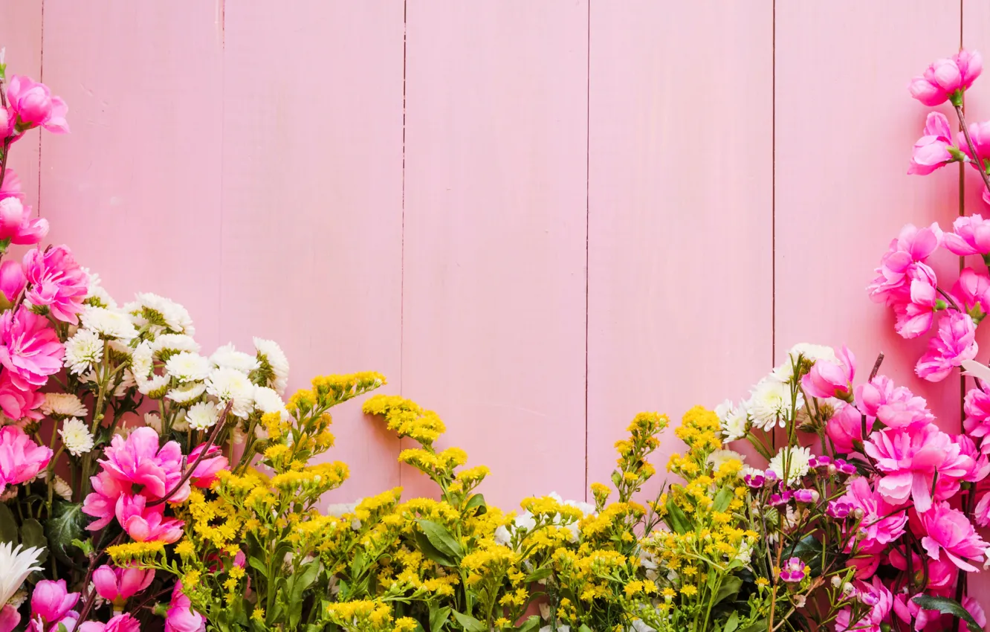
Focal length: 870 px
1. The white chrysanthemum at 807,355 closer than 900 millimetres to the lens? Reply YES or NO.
YES.
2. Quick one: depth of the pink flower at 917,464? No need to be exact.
439 millimetres.
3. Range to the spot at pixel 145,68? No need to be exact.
509 millimetres.
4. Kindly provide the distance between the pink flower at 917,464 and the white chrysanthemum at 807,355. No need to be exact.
76 millimetres.
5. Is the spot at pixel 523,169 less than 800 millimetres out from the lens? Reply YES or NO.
YES.
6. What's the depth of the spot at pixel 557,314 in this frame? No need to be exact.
501 millimetres.
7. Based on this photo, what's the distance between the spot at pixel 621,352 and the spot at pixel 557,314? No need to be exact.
43 millimetres.
